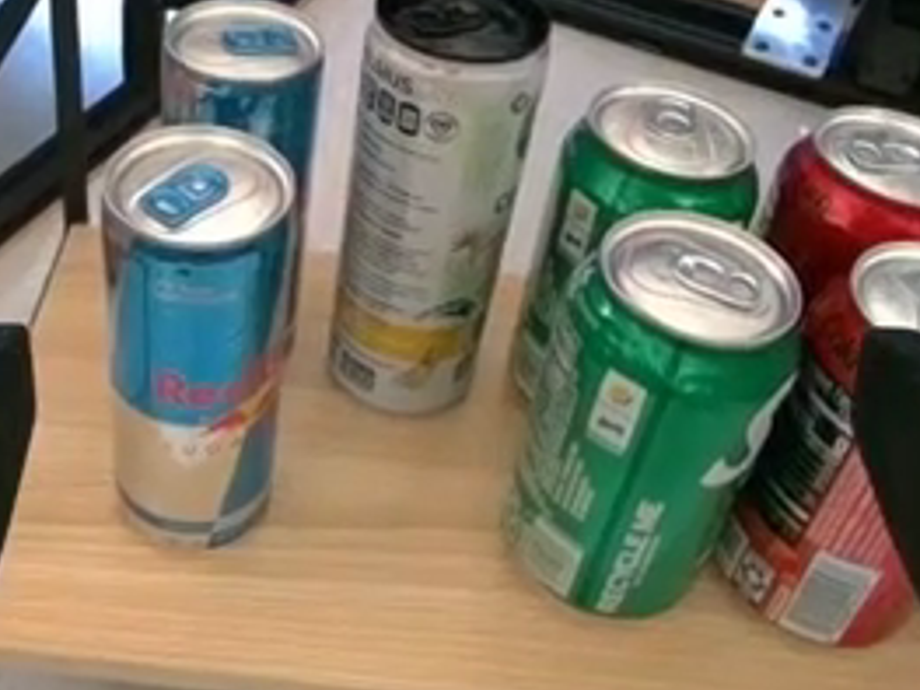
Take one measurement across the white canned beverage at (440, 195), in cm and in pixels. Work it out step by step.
True span: about 5.3 cm
Edge pixels: (350, 175), (510, 212)
Apparent span = sqrt((510 - 350)^2 + (212 - 175)^2) = 164 px
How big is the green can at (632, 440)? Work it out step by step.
True span: about 12.5 cm
Edge pixels: (560, 595), (732, 227)
Apparent span = sqrt((732 - 560)^2 + (595 - 227)^2) = 406 px
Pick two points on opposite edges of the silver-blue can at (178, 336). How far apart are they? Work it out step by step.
True span: about 4.8 cm
Edge pixels: (113, 336), (285, 336)
Apparent span = 285 - 113 = 172 px
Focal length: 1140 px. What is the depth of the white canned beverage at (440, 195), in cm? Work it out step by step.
Depth = focal length * true span / apparent span = 1140 * 5.3 / 164 = 36.8 cm
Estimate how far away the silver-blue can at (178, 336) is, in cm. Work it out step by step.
Depth = focal length * true span / apparent span = 1140 * 4.8 / 172 = 31.8 cm
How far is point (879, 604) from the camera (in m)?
0.33
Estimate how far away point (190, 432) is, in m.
0.33
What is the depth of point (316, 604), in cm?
35.3
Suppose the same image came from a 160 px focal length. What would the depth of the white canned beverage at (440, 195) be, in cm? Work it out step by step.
Depth = focal length * true span / apparent span = 160 * 5.3 / 164 = 5.2 cm
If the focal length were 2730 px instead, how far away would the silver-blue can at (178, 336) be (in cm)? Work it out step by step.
Depth = focal length * true span / apparent span = 2730 * 4.8 / 172 = 76.2 cm
